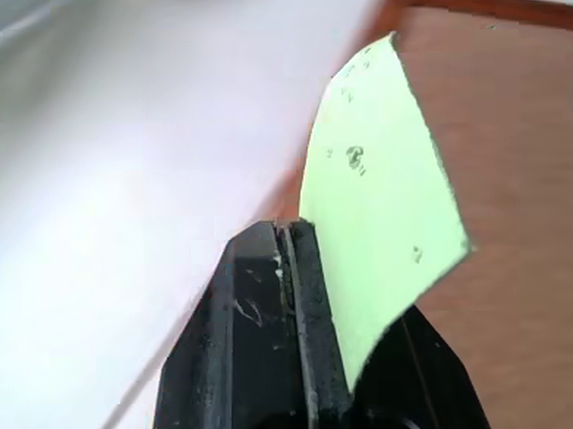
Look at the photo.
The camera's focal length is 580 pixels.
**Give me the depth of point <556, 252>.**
It's 21.7 centimeters away.

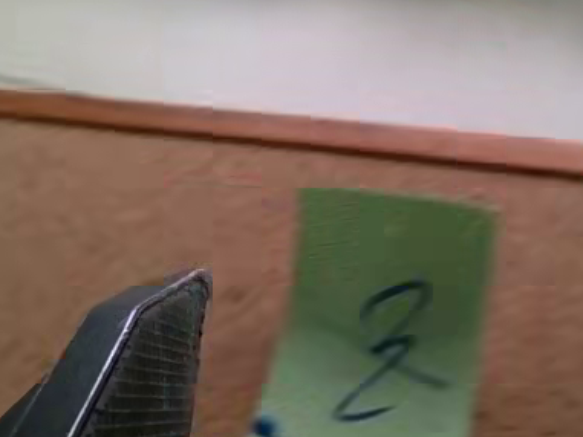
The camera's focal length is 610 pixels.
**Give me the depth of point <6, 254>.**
It's 21.5 centimeters away.

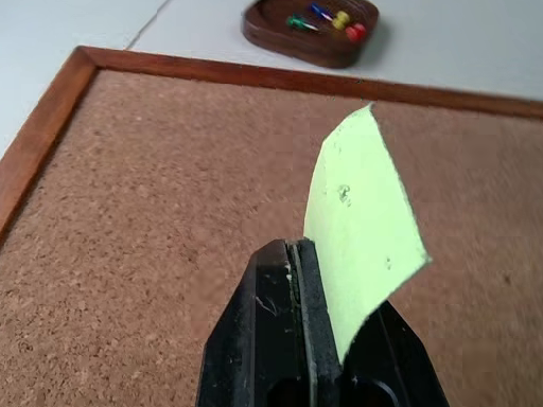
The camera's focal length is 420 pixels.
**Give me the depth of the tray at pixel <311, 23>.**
It's 29.2 centimeters away.

